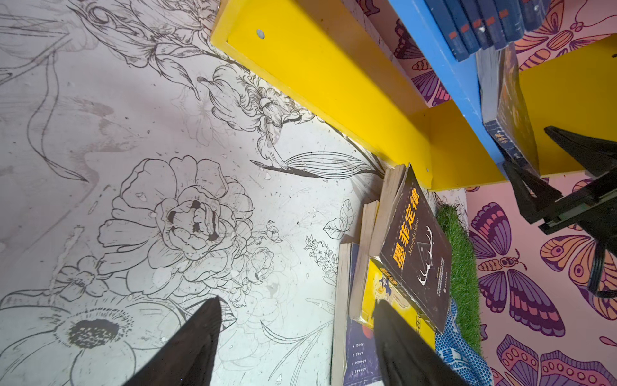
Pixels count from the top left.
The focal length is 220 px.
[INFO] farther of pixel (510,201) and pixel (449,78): pixel (510,201)
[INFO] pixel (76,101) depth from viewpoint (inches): 5.6
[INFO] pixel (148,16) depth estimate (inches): 6.9
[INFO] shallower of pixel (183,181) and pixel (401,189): pixel (183,181)
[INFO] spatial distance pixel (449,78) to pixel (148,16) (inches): 10.7
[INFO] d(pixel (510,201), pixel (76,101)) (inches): 36.9
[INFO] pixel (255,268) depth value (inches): 8.0
